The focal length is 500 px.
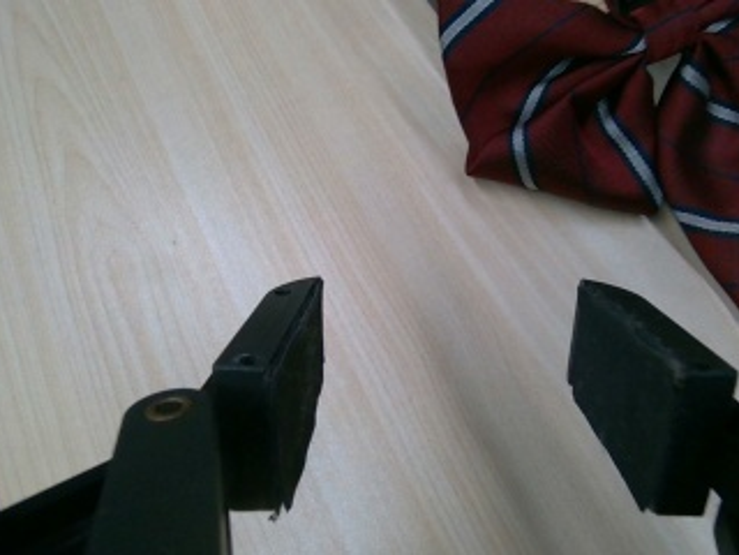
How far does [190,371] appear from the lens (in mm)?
183

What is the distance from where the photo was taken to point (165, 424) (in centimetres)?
6.6

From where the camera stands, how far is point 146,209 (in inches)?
7.92

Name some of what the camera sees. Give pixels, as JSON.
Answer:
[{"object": "striped bow tie", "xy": [661, 105]}]

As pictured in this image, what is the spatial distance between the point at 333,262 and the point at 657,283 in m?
0.111

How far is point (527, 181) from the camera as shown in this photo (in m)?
0.167

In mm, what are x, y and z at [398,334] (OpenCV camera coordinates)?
(10, 20, 173)

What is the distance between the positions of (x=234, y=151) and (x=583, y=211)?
0.134m

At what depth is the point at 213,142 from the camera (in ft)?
0.665

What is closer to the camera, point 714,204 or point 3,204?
point 714,204

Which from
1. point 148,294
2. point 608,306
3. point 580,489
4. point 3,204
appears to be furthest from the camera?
point 3,204

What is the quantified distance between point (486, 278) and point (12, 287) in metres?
0.183

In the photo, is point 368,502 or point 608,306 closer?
point 608,306

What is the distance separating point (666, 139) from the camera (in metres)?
0.156

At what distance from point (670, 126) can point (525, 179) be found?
4.8 cm

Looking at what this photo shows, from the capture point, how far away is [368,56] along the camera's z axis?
0.199 metres

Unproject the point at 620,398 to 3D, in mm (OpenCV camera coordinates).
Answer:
(42, 20, 82)

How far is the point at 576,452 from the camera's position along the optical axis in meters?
0.154
